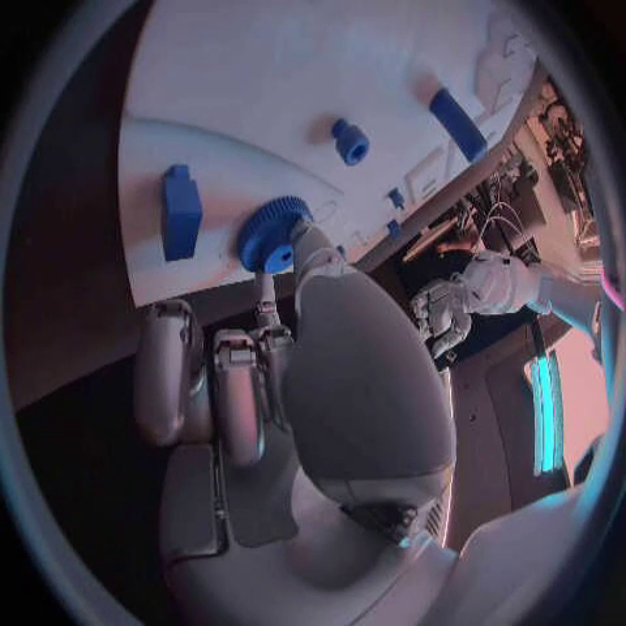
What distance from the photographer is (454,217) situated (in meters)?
1.047

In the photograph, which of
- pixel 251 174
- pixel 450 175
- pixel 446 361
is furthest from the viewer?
pixel 446 361

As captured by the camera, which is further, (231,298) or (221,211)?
(231,298)

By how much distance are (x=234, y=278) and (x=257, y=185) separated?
0.085m

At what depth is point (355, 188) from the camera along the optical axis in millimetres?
132

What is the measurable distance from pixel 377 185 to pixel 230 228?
0.447ft

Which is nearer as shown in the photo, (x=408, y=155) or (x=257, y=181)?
(x=257, y=181)

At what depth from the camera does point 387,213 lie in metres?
0.226

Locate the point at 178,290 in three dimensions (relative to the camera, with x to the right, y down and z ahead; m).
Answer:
(-0.100, -0.013, 0.113)

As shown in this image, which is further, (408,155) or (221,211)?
(408,155)

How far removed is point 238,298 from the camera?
21.3 cm

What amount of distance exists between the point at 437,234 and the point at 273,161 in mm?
1617

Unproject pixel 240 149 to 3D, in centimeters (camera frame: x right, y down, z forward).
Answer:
(-2.9, -5.6, 6.0)

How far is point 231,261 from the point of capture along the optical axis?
128 mm

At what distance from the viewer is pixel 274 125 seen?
0.051m

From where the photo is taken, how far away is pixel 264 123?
4.9 centimetres

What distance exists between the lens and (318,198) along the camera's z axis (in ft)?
0.402

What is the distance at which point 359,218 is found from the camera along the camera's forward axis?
7.56 inches

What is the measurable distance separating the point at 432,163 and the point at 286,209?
170 mm

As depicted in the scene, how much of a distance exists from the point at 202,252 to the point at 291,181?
0.219 feet

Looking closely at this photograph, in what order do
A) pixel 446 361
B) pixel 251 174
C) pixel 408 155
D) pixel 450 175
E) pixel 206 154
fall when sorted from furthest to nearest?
pixel 446 361, pixel 450 175, pixel 408 155, pixel 251 174, pixel 206 154

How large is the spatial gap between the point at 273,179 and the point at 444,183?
300mm

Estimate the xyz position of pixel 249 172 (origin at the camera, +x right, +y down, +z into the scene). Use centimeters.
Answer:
(-2.9, -5.5, 7.4)
